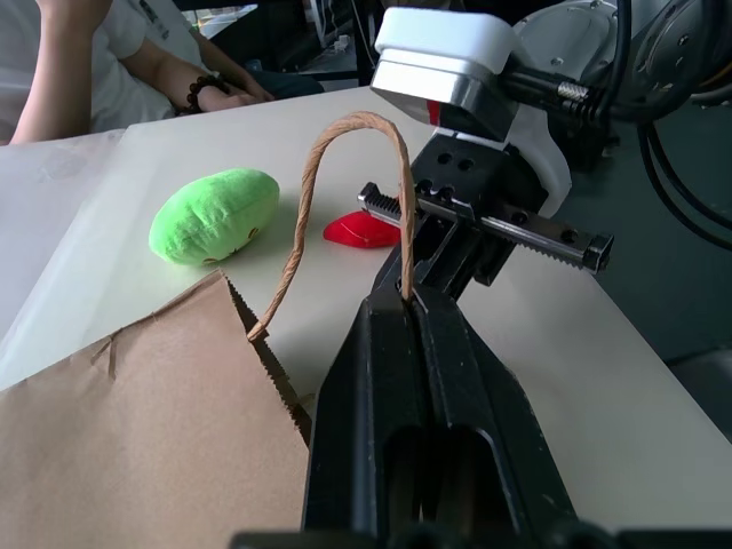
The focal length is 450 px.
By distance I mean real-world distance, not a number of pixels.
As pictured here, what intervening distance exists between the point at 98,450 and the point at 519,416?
134 millimetres

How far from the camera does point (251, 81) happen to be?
44.85 inches

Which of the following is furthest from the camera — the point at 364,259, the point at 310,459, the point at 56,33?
the point at 56,33

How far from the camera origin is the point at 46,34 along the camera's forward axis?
0.559 meters

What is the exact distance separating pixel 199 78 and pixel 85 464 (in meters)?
0.825

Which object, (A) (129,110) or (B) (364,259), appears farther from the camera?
(A) (129,110)

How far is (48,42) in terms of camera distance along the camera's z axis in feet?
1.838

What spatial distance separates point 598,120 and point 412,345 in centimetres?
11.6

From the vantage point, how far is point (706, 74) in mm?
185

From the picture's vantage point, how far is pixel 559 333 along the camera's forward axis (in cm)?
22.8

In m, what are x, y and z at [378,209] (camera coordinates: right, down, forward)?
(0.006, -0.029, 0.195)

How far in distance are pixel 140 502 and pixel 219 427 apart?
0.094 feet

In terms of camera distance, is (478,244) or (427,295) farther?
(478,244)

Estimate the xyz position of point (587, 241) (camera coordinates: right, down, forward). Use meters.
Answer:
(0.073, -0.011, 0.148)

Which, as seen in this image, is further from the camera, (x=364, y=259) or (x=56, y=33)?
(x=56, y=33)

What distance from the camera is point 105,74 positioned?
738mm

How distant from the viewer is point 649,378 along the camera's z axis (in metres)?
0.206

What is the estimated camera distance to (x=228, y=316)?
16.5 cm

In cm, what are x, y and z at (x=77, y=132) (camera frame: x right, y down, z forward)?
(-39.3, -19.7, 60.7)

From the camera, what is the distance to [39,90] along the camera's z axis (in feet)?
1.855

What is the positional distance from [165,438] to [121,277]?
0.206 m

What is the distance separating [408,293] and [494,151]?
99 mm

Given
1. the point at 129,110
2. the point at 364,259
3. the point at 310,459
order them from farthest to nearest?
the point at 129,110 → the point at 364,259 → the point at 310,459
